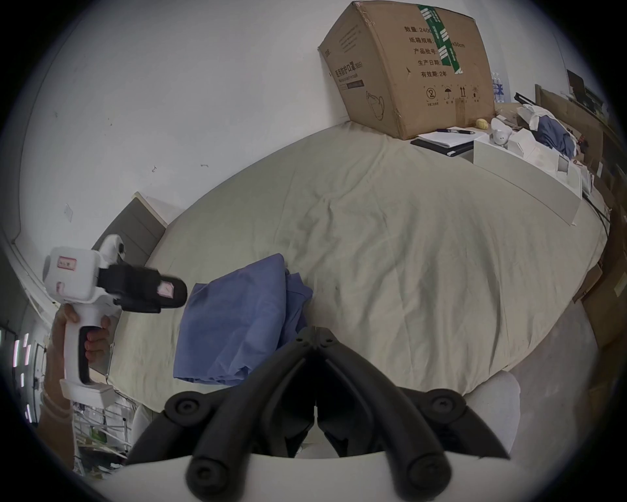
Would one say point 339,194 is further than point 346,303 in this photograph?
Yes

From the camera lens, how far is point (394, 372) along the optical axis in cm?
15.5

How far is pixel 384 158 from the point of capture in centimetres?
43.5

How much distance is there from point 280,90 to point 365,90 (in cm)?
51.4

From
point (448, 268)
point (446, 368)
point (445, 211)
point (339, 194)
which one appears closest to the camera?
point (446, 368)

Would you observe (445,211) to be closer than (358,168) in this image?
Yes

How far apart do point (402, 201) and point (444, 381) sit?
289 mm

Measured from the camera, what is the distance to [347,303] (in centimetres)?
23.0

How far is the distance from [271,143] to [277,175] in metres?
0.50

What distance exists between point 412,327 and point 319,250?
188mm

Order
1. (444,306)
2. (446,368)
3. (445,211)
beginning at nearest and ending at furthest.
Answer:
(446,368) < (444,306) < (445,211)

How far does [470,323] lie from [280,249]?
323 millimetres

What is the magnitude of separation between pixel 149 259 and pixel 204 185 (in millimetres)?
603

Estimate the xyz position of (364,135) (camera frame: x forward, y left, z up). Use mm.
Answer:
(620, -200, 453)

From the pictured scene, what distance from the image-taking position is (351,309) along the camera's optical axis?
22.2 cm

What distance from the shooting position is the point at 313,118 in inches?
35.33

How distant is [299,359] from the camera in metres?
0.07

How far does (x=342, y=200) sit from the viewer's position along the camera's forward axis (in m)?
0.38

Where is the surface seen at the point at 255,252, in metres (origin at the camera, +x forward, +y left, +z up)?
(0.378, 0.121, -0.003)

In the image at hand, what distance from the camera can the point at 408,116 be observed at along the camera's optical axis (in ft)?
1.42

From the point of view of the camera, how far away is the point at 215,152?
3.038 feet

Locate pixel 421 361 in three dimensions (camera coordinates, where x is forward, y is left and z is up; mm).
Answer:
(150, -112, -114)

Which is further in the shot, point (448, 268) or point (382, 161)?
point (382, 161)
